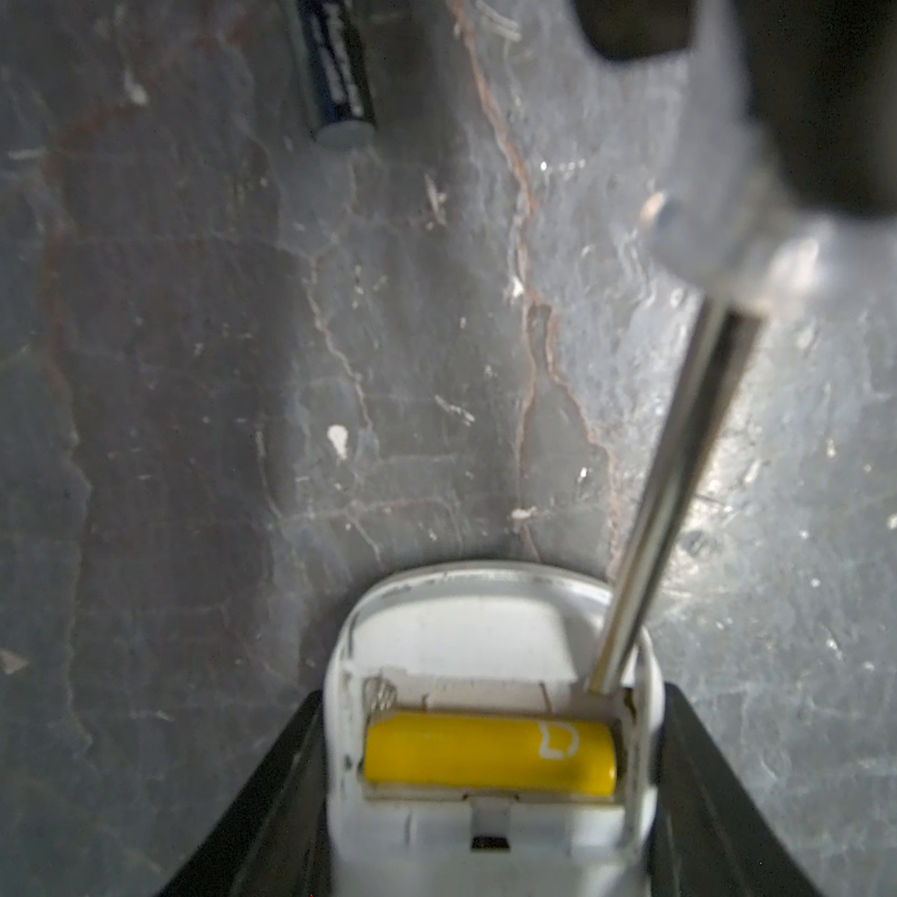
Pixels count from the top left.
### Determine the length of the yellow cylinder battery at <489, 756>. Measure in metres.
0.041

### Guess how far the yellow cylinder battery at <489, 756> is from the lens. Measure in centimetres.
8.2

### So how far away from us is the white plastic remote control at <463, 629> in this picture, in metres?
0.079

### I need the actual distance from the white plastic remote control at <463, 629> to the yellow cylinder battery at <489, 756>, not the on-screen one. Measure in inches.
0.8

